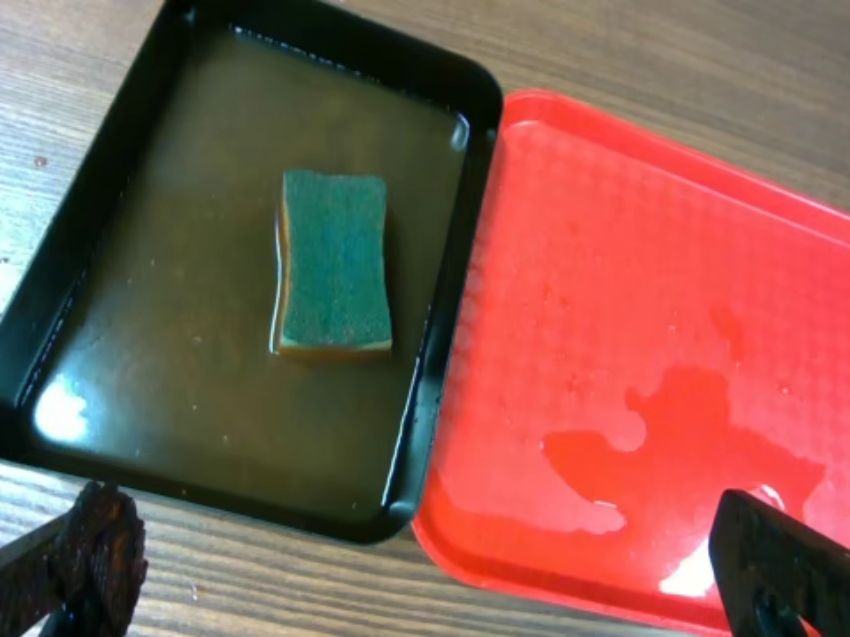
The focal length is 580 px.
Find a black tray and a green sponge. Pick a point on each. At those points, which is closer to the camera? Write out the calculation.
Black tray: pixel (360, 52), depth ~ 33.6 cm
Green sponge: pixel (332, 306), depth ~ 27.6 cm
Compare the depths: 27.6 < 33.6
Answer: green sponge
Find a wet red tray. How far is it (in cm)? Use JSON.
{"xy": [718, 342], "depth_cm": 36.9}
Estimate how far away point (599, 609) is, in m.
0.289
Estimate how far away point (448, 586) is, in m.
0.282
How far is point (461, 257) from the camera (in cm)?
31.7
